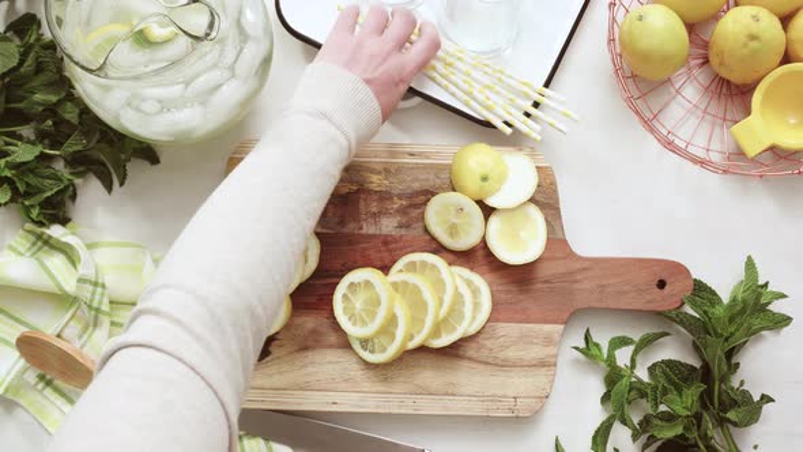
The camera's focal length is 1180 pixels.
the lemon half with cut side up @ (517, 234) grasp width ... 51 mm
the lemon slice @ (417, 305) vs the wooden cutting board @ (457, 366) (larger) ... the wooden cutting board
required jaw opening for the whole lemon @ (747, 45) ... 63 mm
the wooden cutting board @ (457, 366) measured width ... 217 mm
